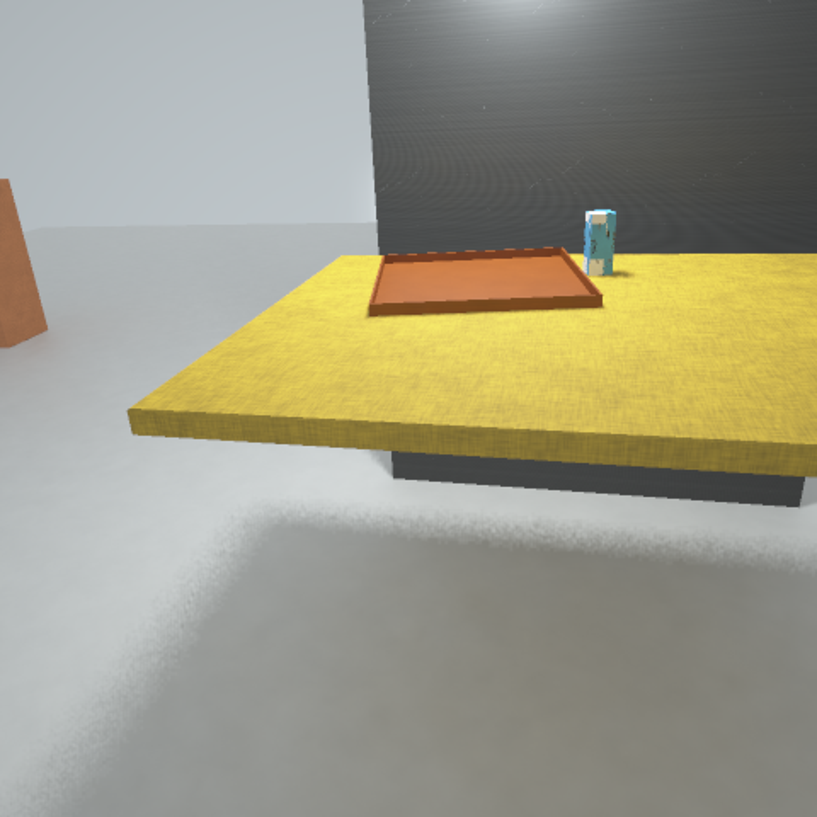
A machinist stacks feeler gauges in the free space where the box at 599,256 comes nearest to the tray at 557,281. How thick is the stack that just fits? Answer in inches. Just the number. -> 0.5
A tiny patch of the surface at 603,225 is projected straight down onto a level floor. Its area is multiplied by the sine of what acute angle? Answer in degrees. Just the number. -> 0
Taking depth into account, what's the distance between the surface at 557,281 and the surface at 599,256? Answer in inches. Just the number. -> 3.3
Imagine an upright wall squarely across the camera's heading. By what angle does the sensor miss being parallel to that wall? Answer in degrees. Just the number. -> 24
